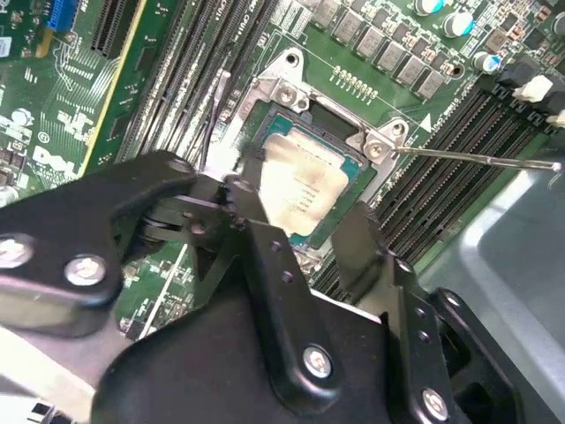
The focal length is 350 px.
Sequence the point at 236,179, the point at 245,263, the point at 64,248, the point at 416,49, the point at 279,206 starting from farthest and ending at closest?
1. the point at 279,206
2. the point at 416,49
3. the point at 236,179
4. the point at 245,263
5. the point at 64,248

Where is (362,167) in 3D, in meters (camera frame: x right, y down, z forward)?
(0.038, -0.020, 0.162)

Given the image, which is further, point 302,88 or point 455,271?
point 455,271

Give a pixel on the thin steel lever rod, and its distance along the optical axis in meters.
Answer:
(477, 159), 0.114 meters

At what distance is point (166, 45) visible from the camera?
0.466ft

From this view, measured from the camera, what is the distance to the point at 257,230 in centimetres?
9.2

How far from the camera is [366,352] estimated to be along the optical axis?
80mm

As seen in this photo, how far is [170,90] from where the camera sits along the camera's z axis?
0.151 metres

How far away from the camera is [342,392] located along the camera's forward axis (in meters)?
0.062

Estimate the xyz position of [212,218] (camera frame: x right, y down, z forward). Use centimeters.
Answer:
(-2.0, 0.3, 10.3)

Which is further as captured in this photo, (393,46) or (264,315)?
(393,46)

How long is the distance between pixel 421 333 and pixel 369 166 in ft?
0.311

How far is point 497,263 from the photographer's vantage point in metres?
0.161

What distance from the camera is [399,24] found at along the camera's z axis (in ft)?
0.457

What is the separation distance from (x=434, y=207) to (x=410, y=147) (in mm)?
34

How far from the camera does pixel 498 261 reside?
161mm

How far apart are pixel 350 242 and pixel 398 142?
0.054m

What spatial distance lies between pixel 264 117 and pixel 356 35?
0.050 m
